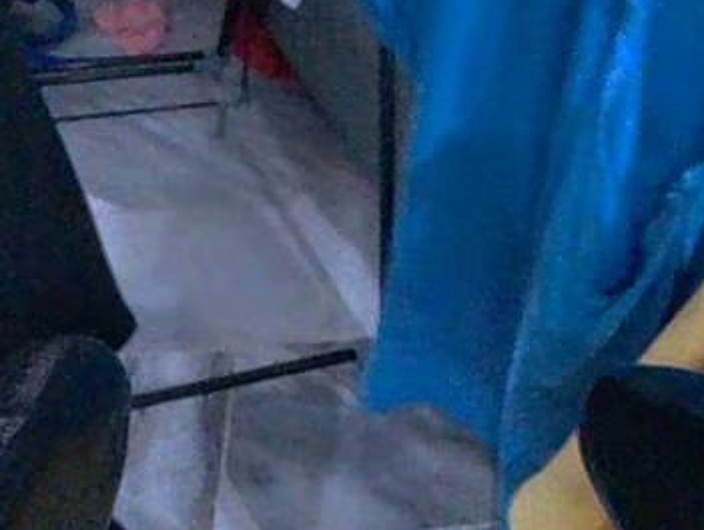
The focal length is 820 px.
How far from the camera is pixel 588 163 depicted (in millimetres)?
454

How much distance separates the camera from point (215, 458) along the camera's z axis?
89.6 cm

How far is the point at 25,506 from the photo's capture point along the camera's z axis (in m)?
0.06

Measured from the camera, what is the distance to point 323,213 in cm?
124.8

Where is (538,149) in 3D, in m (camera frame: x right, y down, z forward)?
(0.115, -0.071, 0.525)

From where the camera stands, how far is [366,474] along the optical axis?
904 mm

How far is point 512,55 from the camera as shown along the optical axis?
0.51m

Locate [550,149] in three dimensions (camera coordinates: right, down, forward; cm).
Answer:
(12.0, -6.9, 51.2)

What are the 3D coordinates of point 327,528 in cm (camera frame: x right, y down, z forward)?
(-2.7, 28.3, 85.0)

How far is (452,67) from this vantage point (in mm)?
533

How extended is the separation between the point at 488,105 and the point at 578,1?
3.65 inches

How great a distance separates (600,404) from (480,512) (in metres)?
0.83

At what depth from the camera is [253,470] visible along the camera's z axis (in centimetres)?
89.2

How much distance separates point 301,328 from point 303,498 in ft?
0.84

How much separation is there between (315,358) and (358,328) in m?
0.09

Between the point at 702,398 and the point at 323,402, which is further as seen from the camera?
the point at 323,402

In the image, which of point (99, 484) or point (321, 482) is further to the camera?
point (321, 482)

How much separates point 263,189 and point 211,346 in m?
0.34

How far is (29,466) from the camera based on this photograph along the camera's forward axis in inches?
2.64

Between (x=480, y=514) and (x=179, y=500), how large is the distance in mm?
331

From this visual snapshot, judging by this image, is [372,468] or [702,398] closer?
[702,398]
